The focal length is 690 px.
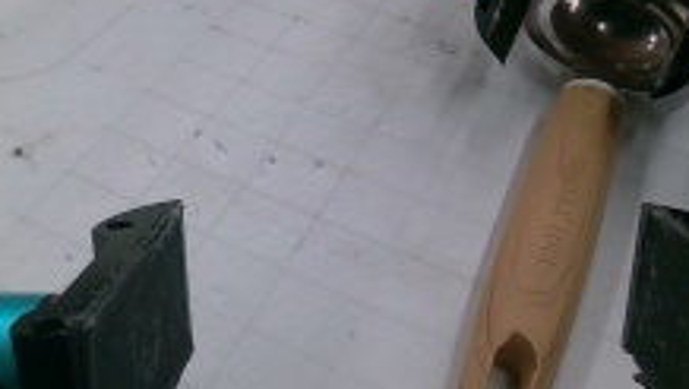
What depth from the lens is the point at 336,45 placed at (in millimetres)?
244

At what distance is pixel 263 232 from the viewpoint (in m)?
0.189

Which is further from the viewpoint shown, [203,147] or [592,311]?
[203,147]

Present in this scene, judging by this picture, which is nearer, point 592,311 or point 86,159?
point 592,311

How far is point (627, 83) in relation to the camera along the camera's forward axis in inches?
9.03

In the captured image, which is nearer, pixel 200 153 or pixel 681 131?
pixel 200 153

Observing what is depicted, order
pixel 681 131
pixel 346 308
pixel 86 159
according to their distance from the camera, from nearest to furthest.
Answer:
pixel 346 308, pixel 86 159, pixel 681 131

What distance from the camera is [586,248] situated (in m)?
0.175

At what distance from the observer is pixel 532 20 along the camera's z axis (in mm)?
242

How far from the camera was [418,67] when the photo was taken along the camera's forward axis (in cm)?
23.9

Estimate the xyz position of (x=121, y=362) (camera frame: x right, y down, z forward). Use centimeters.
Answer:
(-2.5, 1.9, 7.7)

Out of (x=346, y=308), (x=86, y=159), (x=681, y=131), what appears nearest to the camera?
(x=346, y=308)

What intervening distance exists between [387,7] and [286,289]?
0.427 ft

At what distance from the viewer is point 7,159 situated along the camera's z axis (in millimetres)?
200

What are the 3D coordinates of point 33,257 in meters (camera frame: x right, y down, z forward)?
(-0.082, 0.017, 0.179)

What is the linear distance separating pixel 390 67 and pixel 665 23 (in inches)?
3.90

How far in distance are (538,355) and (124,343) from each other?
104 mm

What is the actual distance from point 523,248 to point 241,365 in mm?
75

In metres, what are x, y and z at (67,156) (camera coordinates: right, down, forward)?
(-0.082, -0.011, 0.202)

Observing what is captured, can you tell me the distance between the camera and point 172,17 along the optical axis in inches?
9.78

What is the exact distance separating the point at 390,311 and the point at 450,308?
0.016 metres

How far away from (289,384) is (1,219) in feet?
0.304

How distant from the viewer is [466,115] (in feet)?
0.738
